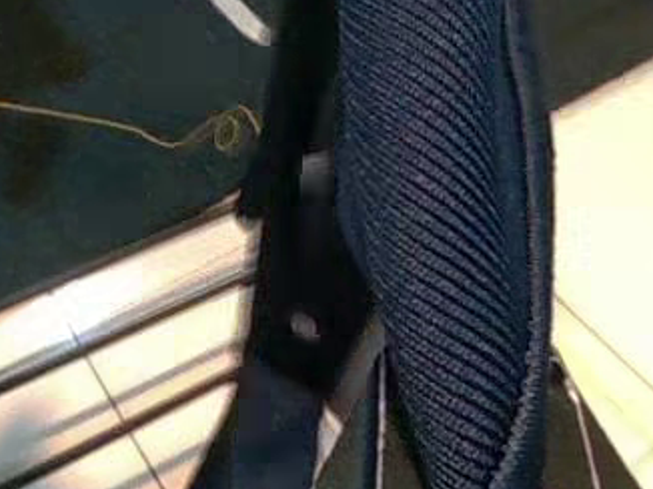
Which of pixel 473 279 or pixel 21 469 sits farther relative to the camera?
pixel 21 469

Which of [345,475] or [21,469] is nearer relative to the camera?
[345,475]

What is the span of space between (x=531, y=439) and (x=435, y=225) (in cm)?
2.0

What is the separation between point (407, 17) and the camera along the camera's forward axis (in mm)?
77

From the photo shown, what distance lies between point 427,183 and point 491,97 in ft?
0.034

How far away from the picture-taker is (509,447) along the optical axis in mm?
69

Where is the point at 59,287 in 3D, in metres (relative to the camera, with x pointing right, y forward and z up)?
(-0.335, 1.063, -0.054)

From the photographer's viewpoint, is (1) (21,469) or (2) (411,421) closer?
(2) (411,421)

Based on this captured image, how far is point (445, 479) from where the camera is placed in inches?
2.79

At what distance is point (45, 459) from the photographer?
91.6 centimetres

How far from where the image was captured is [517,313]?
7.1cm

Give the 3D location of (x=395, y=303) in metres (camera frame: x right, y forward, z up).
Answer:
(0.006, 0.074, -0.005)

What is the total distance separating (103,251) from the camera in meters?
1.092

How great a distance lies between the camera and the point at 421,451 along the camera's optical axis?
7.3cm

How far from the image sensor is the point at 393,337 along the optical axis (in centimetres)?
7.5

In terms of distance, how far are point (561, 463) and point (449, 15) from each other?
0.043 metres

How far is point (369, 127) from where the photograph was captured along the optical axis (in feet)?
0.254

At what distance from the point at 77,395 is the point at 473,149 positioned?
37.88 inches

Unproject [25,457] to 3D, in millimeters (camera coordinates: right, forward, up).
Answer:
(-326, 921, -232)

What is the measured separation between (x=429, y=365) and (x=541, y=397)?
10 mm
